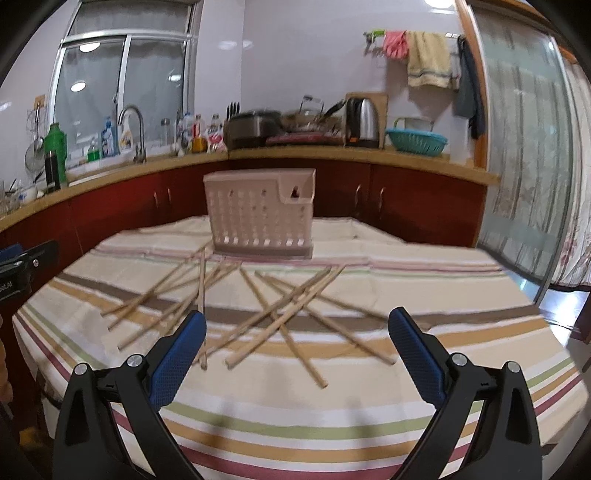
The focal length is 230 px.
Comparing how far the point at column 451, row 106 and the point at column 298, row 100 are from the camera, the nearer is the point at column 451, row 106.
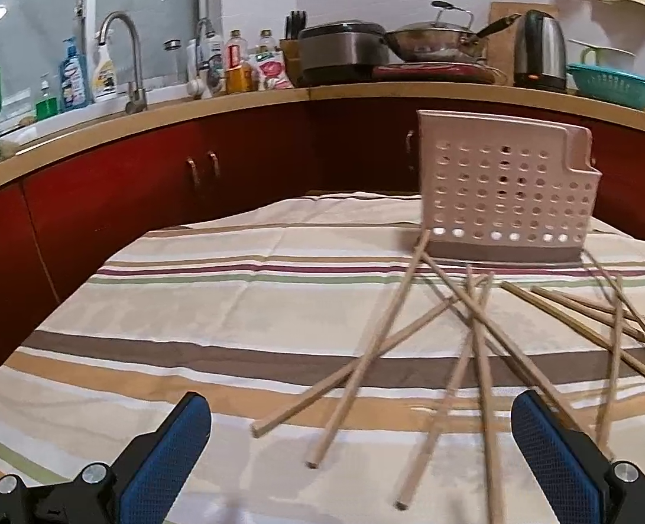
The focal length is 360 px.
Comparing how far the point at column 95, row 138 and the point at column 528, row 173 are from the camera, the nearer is the point at column 528, row 173.
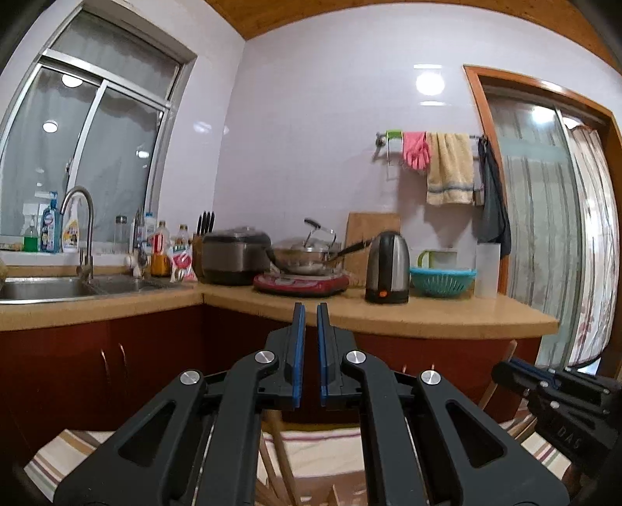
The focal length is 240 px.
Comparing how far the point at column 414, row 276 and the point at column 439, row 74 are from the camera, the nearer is the point at column 414, row 276.
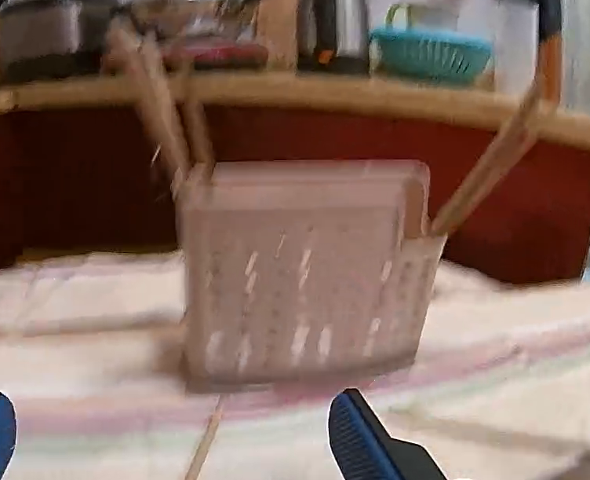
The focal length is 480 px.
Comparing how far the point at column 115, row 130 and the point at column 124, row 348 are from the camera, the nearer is the point at column 124, row 348.
